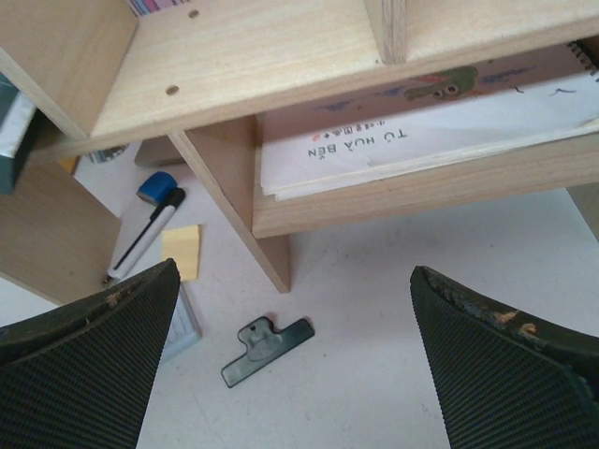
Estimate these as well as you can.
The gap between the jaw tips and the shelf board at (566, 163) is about 24.2 cm.
